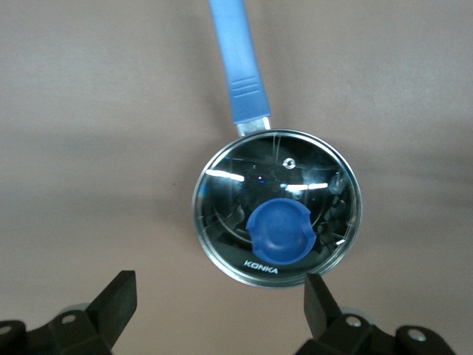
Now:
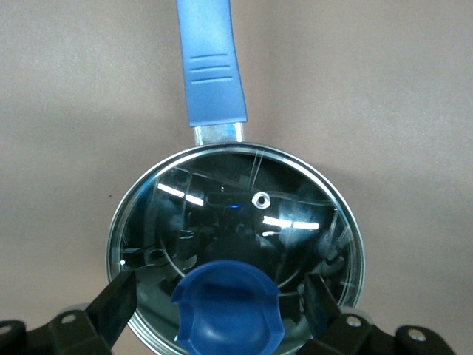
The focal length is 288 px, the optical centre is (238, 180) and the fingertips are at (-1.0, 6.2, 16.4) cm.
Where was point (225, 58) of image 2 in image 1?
[254, 78]
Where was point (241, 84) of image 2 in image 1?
[265, 93]
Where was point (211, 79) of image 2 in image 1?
[246, 93]
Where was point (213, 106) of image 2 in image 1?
[248, 109]
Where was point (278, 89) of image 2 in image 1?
[285, 88]
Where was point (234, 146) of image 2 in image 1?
[265, 133]
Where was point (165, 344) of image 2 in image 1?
[238, 271]
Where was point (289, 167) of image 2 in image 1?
[301, 141]
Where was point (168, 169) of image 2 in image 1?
[224, 155]
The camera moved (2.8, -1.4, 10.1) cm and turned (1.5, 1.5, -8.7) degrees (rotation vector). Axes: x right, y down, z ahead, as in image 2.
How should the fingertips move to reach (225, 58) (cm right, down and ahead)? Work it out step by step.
In image 1: (254, 78)
Lens distortion: small
With the camera's turn undone = (254, 78) rotated by (-1.5, -1.5, 8.7) degrees = (261, 90)
Disparity in x = 261 - 225 = 36 px
Pixels from centre = 261 - 238 = 23 px
Depth = (focal length · move right - pixels from centre · move ahead) / disparity = (288 · 2.8 - 23 · 10.1) / 36 = (806.4 - 232.3) / 36 = 574.1 / 36 = 15.9 cm
Right of the camera = (x - centre x) · depth / focal length = (225 - 238) · 15.9 / 288 = -0.7 cm
Down from the camera = (y - centre y) · depth / focal length = (58 - 180) · 15.9 / 288 = -6.7 cm
From the fingertips = (right, down, depth) - fingertips = (-0.7, -6.7, 15.9) - (-1.0, 6.2, 16.4) = (0.3, -12.9, -0.5) cm
Between the fingers? no
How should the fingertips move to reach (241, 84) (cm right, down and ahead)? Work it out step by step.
In image 1: (265, 93)
Lens distortion: small
With the camera's turn undone = (265, 93) rotated by (-1.5, -1.5, 8.7) degrees = (269, 106)
Disparity in x = 269 - 241 = 28 px
Pixels from centre = 269 - 238 = 31 px
Depth = (focal length · move right - pixels from centre · move ahead) / disparity = (288 · 2.8 - 31 · 10.1) / 28 = (806.4 - 313.1) / 28 = 493.3 / 28 = 17.6 cm
Right of the camera = (x - centre x) · depth / focal length = (241 - 238) · 17.6 / 288 = 0.2 cm
Down from the camera = (y - centre y) · depth / focal length = (84 - 180) · 17.6 / 288 = -5.9 cm
From the fingertips = (right, down, depth) - fingertips = (0.2, -5.9, 17.6) - (-1.0, 6.2, 16.4) = (1.2, -12.1, 1.2) cm
Between the fingers? no
